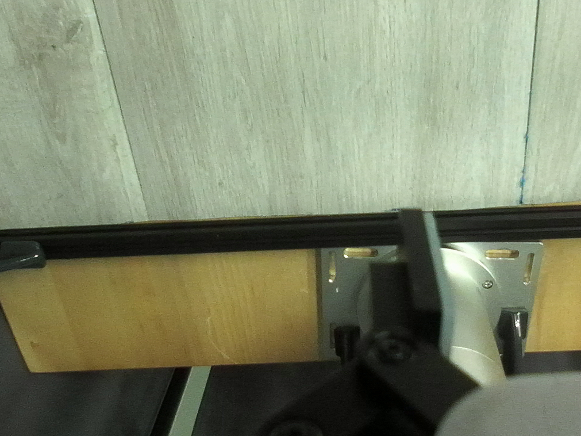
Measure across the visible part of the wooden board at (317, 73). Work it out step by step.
Actual span: about 30.4 cm
Opposite edges: (114, 73), (530, 73)
Span in pixels = 530 - 114 = 416 px
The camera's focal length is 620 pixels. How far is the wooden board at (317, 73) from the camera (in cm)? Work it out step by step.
Distance from the camera = focal length * actual span / span in pixels = 620 * 30.4 / 416 = 45.3 cm
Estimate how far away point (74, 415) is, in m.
0.65
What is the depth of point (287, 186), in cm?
50.0
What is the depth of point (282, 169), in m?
0.49
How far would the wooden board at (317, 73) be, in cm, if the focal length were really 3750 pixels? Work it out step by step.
Distance from the camera = focal length * actual span / span in pixels = 3750 * 30.4 / 416 = 274.0 cm
